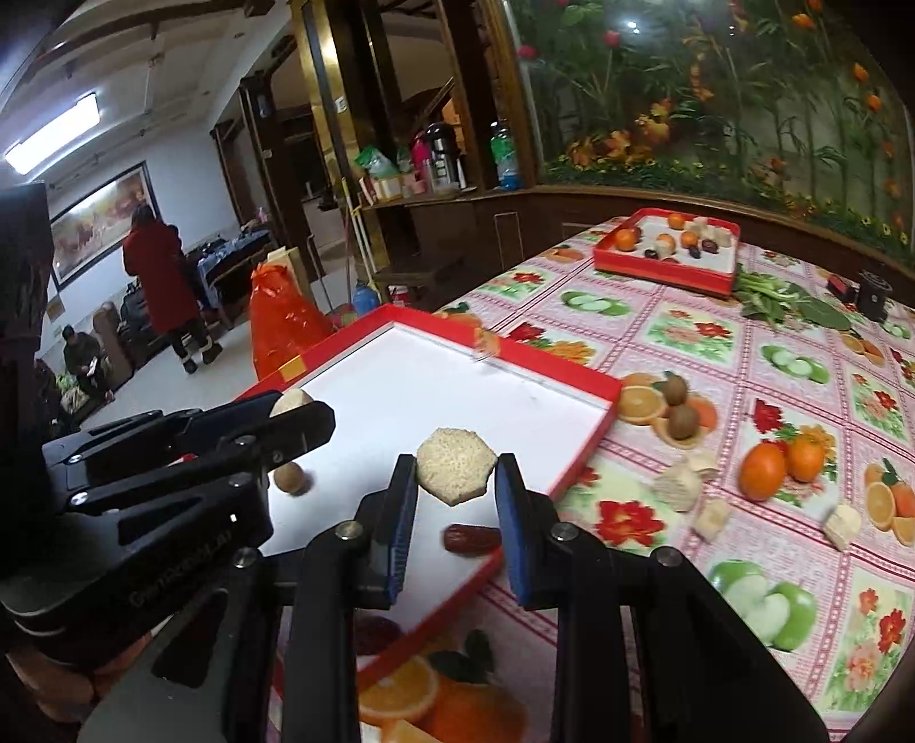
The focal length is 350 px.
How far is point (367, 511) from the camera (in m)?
0.089
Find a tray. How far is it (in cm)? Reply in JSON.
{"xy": [713, 277], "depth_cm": 32.2}
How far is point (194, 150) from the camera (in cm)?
300.3
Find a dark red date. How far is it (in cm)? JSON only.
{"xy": [465, 540], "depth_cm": 16.1}
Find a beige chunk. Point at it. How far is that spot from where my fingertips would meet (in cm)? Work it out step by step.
Where the fingertips would meet: at (456, 474), depth ≈ 12.9 cm
Beige chunk: at (456, 463), depth ≈ 11.4 cm
Ahead = object depth − fingertip depth = 11.4 − 12.9 = -1.5 cm
Right of the fingertips ≈ 0.0 cm
Down from the fingertips ≈ -0.8 cm
Total distance = √(ahead² + right² + down²) = √((-1.5)² + 0.0² + (-0.8)²) = 1.7 cm
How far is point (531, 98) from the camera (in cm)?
110.9
